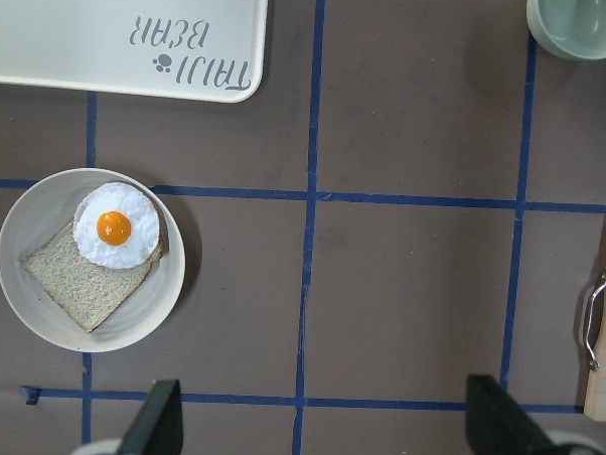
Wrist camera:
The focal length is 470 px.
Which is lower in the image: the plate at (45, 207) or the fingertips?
In the image, the fingertips appear lower than the plate at (45, 207).
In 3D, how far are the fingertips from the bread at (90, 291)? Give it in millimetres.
It measures 416 mm.
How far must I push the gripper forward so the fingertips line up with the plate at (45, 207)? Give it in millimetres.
About 350 mm.
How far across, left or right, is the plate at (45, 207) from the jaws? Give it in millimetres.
Roughly 273 mm to the left for the plate at (45, 207).
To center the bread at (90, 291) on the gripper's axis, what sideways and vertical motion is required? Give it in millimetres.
To line the gripper up with the bread at (90, 291) in its own frame, it should move 226 mm to the left and 60 mm down.
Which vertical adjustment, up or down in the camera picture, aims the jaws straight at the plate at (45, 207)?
Looks like up.
